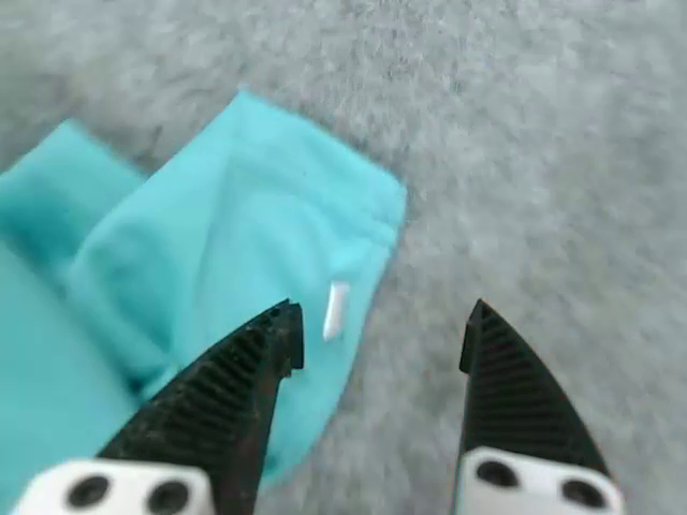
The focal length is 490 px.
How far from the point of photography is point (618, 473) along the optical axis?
0.610 feet

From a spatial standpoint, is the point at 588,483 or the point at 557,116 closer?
the point at 588,483

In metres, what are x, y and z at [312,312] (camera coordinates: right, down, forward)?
(-0.008, 0.020, 0.158)

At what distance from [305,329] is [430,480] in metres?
0.074

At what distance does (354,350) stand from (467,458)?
0.281 feet

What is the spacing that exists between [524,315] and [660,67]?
92 mm

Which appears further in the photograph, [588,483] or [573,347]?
[573,347]

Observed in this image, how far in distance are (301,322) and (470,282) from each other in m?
0.064

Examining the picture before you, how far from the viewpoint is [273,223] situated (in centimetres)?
15.1

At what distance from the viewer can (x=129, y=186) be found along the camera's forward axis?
0.456ft

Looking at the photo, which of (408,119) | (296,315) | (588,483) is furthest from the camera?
(408,119)

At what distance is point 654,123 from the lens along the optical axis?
0.161 meters

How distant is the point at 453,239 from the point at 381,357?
0.152 feet

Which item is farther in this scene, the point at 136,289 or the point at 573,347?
the point at 573,347

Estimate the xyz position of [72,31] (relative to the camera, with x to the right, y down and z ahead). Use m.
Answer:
(-0.078, -0.064, 0.143)

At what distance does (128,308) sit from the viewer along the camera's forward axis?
0.144 meters

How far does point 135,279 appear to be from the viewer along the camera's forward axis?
142mm

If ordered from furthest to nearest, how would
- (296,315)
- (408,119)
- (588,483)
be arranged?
(408,119) > (296,315) > (588,483)

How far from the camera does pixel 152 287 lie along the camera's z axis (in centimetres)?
14.4

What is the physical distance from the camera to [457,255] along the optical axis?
161mm

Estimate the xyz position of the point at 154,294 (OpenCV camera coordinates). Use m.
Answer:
(-0.054, 0.013, 0.144)

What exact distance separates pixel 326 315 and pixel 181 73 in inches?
3.39

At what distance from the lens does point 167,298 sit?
0.145 metres
